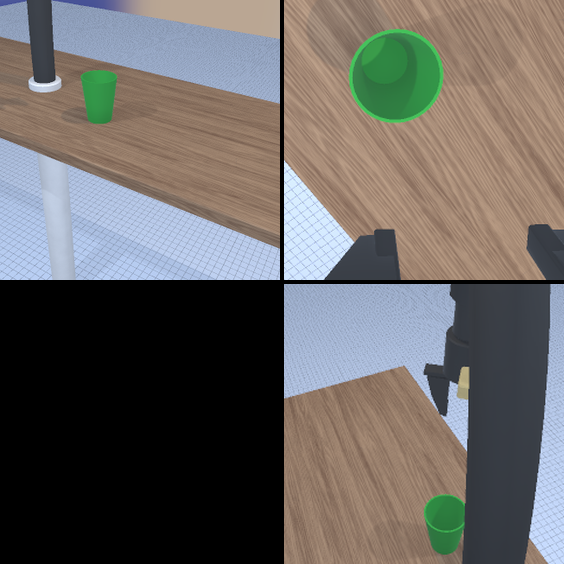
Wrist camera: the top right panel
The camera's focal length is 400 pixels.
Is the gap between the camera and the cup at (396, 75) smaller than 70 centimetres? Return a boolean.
True
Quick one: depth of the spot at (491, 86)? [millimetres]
478
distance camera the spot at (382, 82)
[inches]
17.6
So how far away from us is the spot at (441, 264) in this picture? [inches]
21.4
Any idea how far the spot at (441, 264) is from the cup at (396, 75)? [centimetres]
25.8
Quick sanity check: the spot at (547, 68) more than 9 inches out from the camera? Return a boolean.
True
